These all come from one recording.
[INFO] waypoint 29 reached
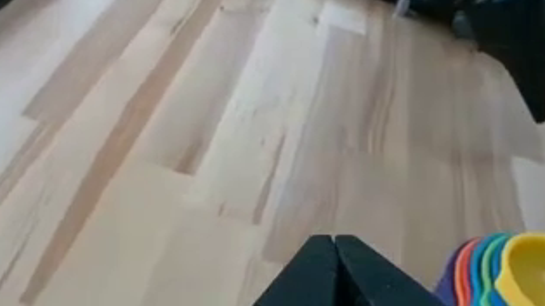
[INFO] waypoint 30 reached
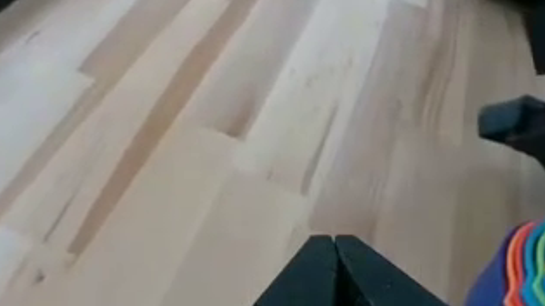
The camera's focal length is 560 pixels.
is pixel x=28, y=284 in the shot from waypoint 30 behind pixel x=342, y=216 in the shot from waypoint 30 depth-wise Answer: no
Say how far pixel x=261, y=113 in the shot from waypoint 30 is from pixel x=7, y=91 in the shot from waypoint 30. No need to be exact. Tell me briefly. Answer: ~15cm
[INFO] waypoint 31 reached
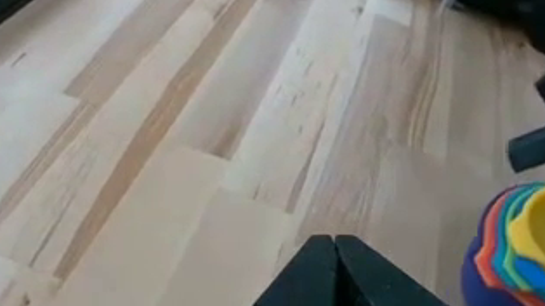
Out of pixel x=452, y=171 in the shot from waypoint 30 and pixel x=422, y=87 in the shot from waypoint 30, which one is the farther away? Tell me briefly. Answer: Probably pixel x=422, y=87 in the shot from waypoint 30.
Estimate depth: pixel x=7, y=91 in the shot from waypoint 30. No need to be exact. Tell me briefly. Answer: 33cm, roughly.
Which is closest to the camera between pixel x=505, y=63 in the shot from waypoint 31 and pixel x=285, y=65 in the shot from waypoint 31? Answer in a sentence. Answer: It looks like pixel x=285, y=65 in the shot from waypoint 31 is nearer.
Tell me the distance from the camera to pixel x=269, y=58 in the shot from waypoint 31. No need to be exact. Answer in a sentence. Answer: I'd estimate 43cm.
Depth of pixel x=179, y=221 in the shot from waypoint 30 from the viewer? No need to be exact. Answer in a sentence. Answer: The camera is 29cm from pixel x=179, y=221 in the shot from waypoint 30.
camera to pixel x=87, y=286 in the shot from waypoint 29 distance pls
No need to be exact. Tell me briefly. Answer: 28cm from the camera.
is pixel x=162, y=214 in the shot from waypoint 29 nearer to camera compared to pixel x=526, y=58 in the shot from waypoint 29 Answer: yes
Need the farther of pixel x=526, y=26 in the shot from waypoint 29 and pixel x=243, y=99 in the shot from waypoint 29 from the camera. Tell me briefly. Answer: Probably pixel x=243, y=99 in the shot from waypoint 29.
